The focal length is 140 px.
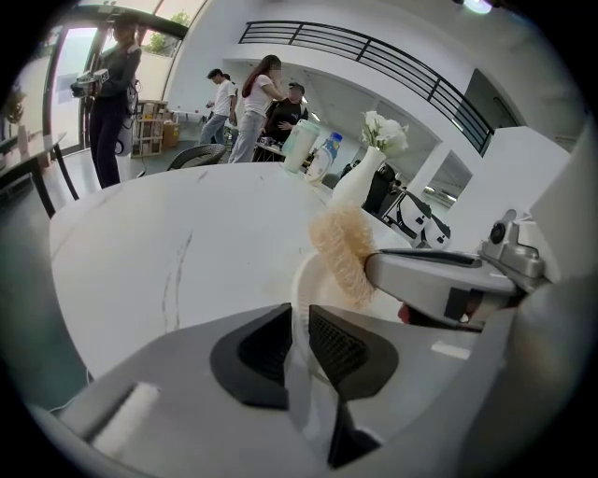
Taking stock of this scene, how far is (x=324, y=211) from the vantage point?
0.344 m

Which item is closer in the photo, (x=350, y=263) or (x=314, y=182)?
(x=350, y=263)

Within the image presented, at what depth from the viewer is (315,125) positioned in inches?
16.68

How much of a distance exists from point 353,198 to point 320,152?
19.6 cm

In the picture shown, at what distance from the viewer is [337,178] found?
83.8cm

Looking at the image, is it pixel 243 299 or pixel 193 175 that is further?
pixel 193 175

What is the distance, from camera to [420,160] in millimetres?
3041

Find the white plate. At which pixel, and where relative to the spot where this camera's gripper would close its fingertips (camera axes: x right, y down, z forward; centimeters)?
[307,279], offset (0.3, -0.5, 4.2)

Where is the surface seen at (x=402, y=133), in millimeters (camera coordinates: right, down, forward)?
(267, -263, 262)

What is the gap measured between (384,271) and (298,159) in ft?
1.681

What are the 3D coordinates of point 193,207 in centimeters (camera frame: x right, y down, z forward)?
(-13.7, -3.7, 16.0)

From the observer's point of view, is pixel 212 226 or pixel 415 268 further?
pixel 212 226

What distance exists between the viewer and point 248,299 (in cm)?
11.0

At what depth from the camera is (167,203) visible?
14.1 centimetres

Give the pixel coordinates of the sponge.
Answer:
[341, 249]

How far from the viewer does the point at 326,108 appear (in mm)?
3667

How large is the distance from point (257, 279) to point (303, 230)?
0.412ft

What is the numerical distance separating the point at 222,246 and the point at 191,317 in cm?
7.7

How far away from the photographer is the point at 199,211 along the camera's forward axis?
0.160 meters
